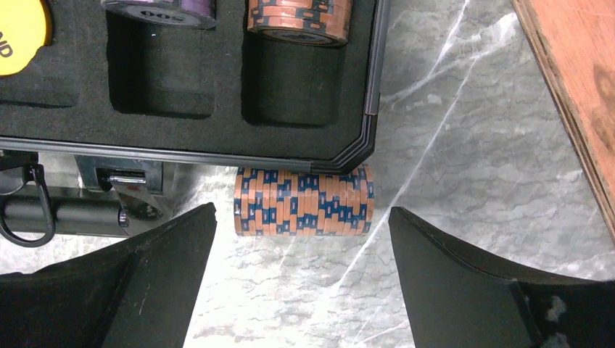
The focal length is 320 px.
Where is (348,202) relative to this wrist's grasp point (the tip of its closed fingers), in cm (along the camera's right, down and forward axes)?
(2.3, -0.4, 0.4)

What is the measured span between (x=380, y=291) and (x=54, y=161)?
0.705 feet

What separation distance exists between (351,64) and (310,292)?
148 mm

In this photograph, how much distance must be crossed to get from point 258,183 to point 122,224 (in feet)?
0.26

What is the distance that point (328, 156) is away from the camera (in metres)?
0.14

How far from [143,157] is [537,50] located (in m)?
0.21

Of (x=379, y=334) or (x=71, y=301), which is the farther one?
(x=379, y=334)

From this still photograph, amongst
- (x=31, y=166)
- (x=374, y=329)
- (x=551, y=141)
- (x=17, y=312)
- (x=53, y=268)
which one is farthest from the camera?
(x=374, y=329)

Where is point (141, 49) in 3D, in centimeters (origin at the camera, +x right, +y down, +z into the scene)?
(-7.5, -5.4, 13.6)

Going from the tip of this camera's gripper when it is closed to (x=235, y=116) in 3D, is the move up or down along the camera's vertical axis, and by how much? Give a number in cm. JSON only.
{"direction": "up", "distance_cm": 4.2}

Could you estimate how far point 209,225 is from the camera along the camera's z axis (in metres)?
0.14

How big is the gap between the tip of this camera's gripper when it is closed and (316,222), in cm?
1.1

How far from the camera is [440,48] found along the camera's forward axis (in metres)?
0.18

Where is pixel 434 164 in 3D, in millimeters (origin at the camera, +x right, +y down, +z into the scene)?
(75, -5, 193)

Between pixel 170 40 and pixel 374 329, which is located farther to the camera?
pixel 374 329

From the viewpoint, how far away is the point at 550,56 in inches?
6.76

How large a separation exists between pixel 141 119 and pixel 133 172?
2.9 cm

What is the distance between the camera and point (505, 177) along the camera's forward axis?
0.20 meters

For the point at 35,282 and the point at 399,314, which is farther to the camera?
the point at 399,314

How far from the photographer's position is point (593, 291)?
0.138 ft

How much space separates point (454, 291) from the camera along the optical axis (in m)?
0.08

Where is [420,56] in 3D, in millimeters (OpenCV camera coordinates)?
(61, -66, 178)

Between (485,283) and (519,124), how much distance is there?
16.1cm

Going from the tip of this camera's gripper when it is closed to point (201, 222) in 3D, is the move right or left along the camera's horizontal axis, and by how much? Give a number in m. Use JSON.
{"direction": "left", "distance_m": 0.041}

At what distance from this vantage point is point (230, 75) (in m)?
0.12

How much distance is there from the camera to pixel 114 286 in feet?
0.24

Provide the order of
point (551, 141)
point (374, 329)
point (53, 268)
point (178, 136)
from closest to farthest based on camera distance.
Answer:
point (53, 268)
point (178, 136)
point (551, 141)
point (374, 329)
